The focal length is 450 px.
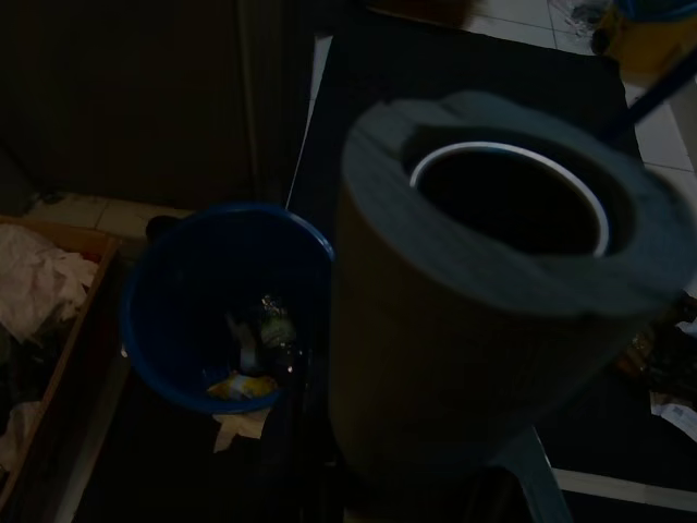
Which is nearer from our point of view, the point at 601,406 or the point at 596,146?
the point at 596,146

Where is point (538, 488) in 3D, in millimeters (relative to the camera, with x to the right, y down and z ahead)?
(28, 34, 65)

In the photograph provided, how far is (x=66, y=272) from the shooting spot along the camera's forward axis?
0.700 metres

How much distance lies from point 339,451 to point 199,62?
2.012ft

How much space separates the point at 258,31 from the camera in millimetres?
531

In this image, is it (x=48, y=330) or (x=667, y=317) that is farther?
(x=667, y=317)

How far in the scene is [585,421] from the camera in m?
0.780

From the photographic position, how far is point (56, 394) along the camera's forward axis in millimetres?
573

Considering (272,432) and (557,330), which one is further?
(272,432)

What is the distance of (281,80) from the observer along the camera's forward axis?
0.596m

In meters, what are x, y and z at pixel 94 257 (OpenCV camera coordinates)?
(-0.417, -0.002, 0.714)

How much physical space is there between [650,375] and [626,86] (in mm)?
892

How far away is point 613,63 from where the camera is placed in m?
1.310

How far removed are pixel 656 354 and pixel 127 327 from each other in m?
0.867

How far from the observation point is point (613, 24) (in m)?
1.275

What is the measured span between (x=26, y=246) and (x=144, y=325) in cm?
31.8

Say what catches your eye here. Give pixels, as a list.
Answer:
- bucket (163, 359)

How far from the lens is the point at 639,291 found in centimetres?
4.2
